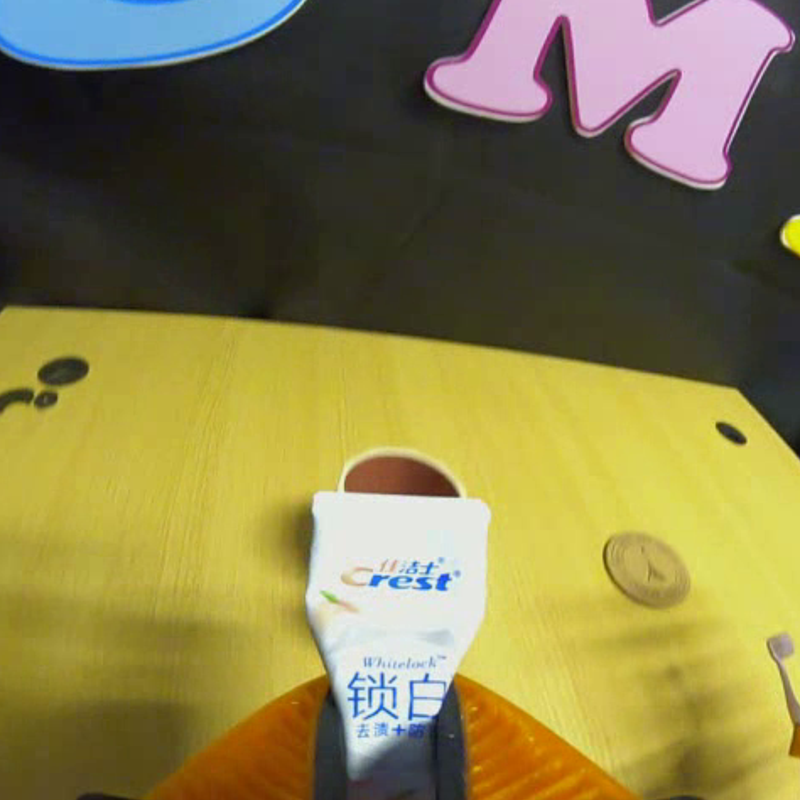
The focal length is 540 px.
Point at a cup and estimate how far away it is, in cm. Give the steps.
Position in the image: (400, 470)
Edge pixels: (342, 468), (454, 474)
Apparent size = √((454 − 342)² + (474 − 468)²) = 112 px
Real size ≈ 6.7 cm
Distance from the camera = focal length × real size / apparent size = 540 × 6.7 / 112 = 32.3 cm
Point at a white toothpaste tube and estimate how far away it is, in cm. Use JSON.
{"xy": [395, 606], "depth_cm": 12.7}
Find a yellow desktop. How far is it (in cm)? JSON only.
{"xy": [78, 589], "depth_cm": 29.3}
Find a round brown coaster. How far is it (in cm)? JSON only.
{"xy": [647, 569], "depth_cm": 42.4}
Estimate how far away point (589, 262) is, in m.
0.533
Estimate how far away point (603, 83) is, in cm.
34.9
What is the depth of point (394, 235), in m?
0.486
